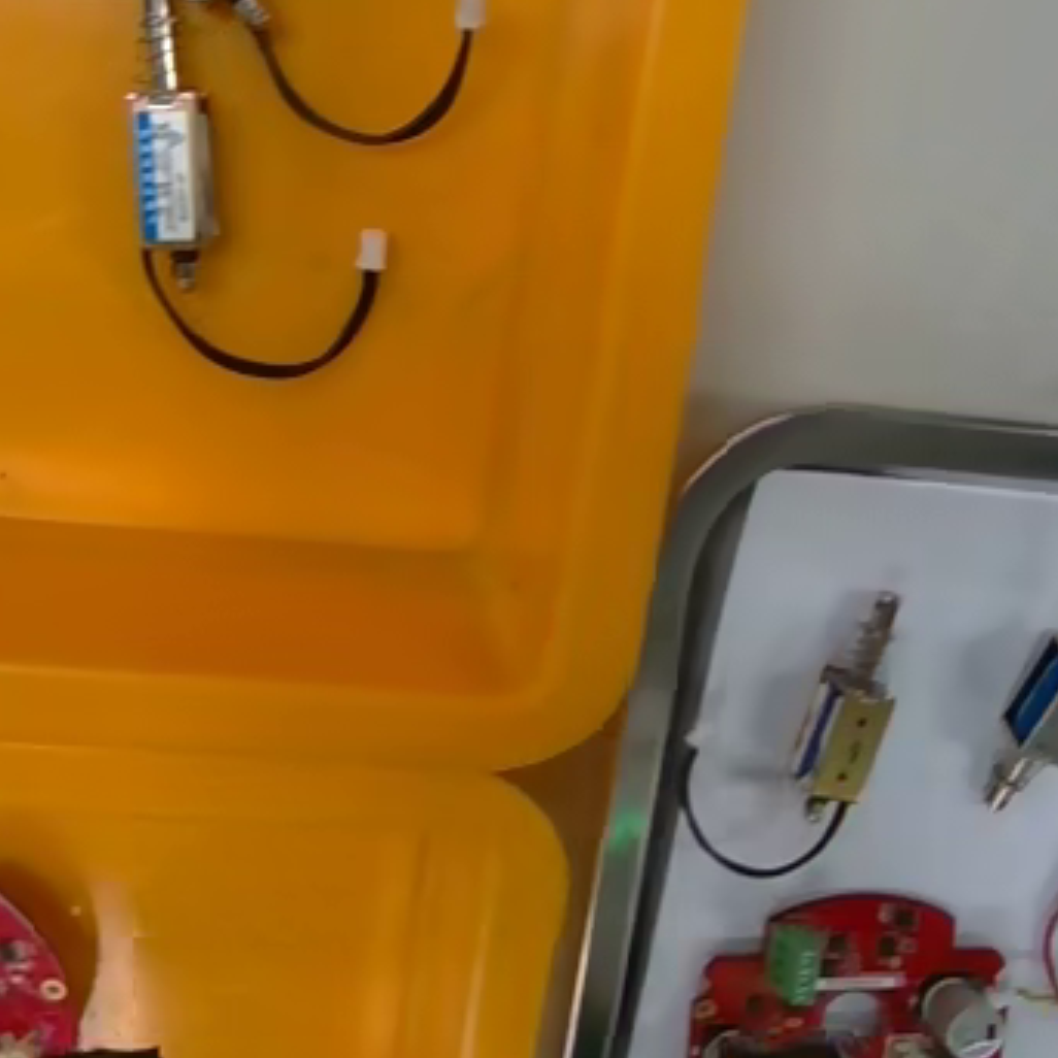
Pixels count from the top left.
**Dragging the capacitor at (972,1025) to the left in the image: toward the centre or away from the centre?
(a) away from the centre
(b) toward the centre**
(b)

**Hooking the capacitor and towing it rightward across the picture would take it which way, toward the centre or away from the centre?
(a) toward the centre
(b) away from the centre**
(b)

